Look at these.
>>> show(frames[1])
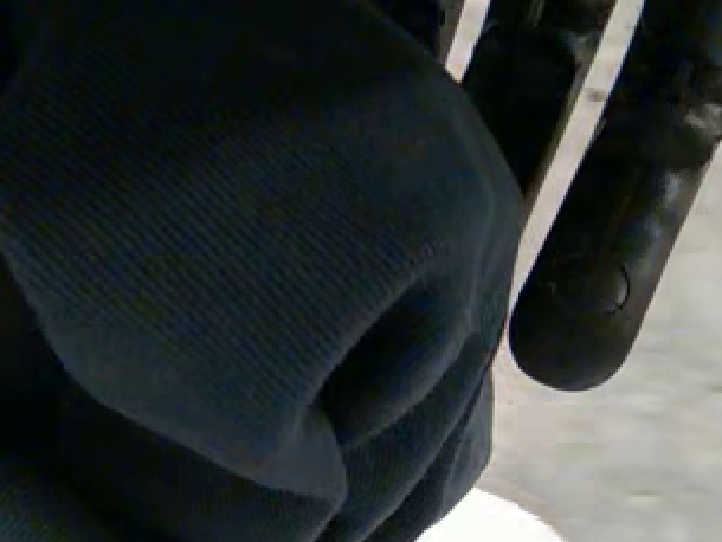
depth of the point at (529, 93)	13.6 cm
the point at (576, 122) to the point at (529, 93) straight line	36.6 cm
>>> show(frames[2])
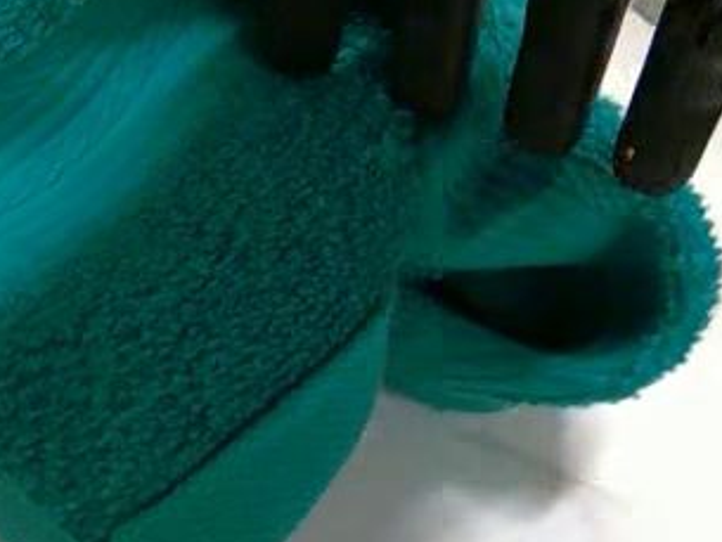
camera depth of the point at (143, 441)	13.0 cm
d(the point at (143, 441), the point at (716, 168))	42.8 cm
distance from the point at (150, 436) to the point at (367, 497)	6.9 cm
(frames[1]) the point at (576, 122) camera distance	48.8 cm
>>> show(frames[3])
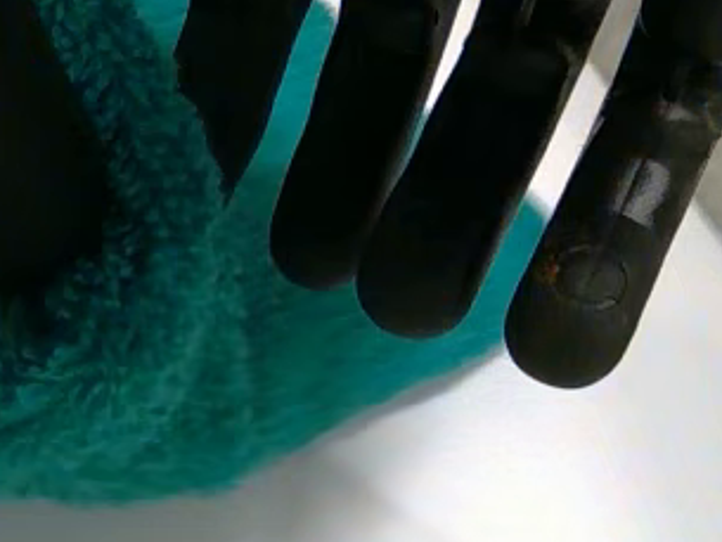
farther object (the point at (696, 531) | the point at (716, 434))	The point at (716, 434)
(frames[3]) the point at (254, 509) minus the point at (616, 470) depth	-12.1 cm
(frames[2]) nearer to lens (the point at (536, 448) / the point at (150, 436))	The point at (150, 436)
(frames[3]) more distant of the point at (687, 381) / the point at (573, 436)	The point at (687, 381)
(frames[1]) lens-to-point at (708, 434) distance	51.6 cm
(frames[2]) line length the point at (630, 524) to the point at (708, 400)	8.3 cm
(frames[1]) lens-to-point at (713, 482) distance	51.9 cm
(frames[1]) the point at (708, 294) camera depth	50.9 cm
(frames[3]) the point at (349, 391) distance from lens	20.2 cm
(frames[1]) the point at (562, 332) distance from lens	12.4 cm
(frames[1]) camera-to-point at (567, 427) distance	50.1 cm
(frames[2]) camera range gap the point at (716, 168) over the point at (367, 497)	30.8 cm
